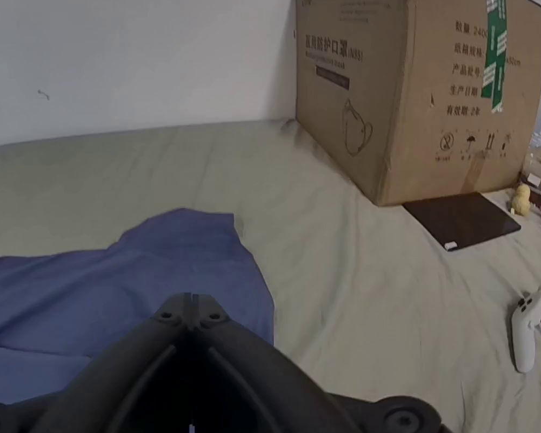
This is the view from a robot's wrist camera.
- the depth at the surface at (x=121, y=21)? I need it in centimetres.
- 76.2 cm
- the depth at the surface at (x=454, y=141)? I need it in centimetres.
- 58.9 cm
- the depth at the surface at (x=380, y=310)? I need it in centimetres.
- 41.0 cm
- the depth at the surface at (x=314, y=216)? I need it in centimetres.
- 58.7 cm
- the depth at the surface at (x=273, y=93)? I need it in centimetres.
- 105.4 cm
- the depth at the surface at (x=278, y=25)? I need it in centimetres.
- 91.7 cm
